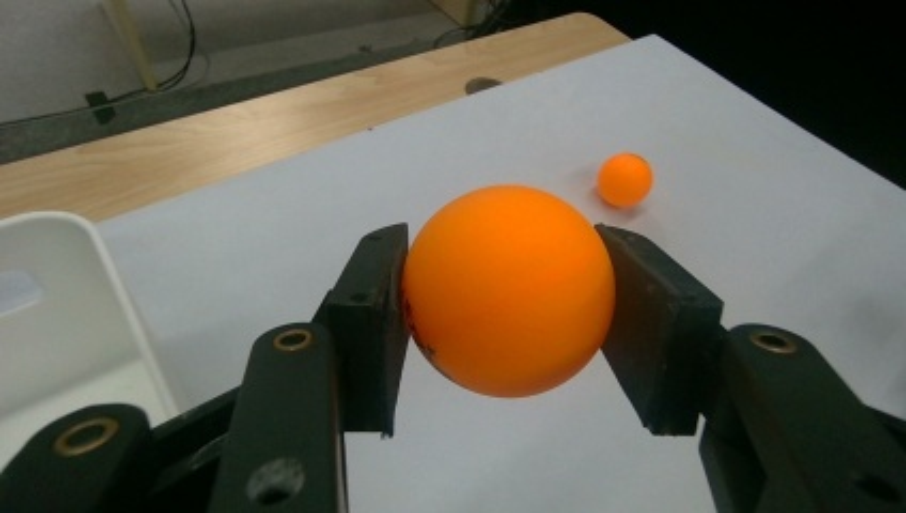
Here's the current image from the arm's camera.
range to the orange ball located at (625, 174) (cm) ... 33.9
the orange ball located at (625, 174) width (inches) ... 1.5
